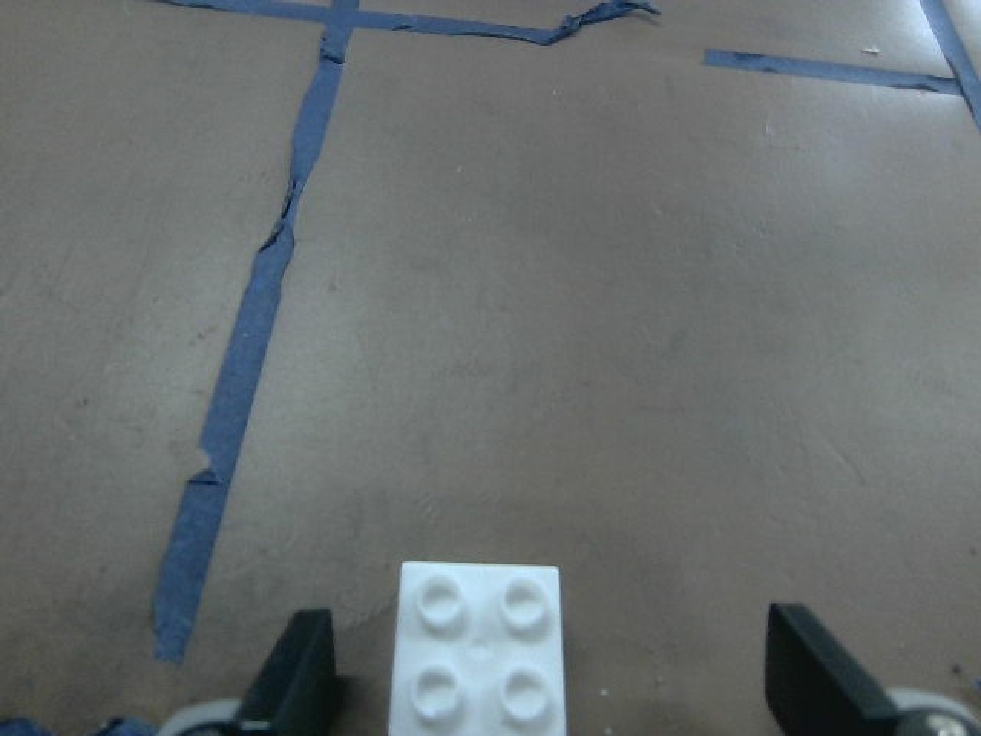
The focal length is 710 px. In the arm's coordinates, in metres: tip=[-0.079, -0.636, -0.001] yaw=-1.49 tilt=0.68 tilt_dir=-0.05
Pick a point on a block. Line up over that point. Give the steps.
Block: at (479, 635)
Where the gripper would land: (547, 629)
Offset right in the image ≈ -0.018 m
Offset up in the image ≈ -0.007 m
Image right, in the arm's axes = (cos(yaw), sin(yaw)) = (cos(-1.49), sin(-1.49)) = (0.081, -0.997)
Image up, in the arm's axes = (-sin(yaw), cos(yaw)) = (0.997, 0.081)
Move = offset right × image right + offset up × image up = -0.018 × (0.081, -0.997) + (-0.007) × (0.997, 0.081) = (-0.008, 0.017) m
Goal = tip + move = (-0.079, -0.636) + (-0.008, 0.017) = (-0.087, -0.619) m
Length of the move = √((-0.008)² + 0.017²) = 0.019 m
Lined up before moving (within 0.02 m)? 0.019 < 0.02, so yes
